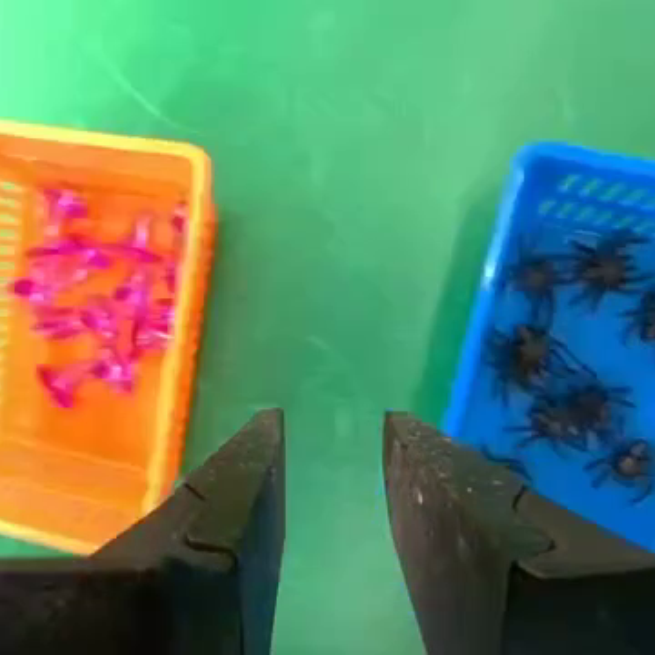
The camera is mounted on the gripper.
Pushing the pinkish-purple trinkets at column 97, row 301 from its right side in the image, would it travel toward the edge or the middle of the photo?
Answer: the edge
Would a sideways shift to the camera's left take the gripper toward or away from the pinkish-purple trinkets at column 97, row 301?
Answer: toward
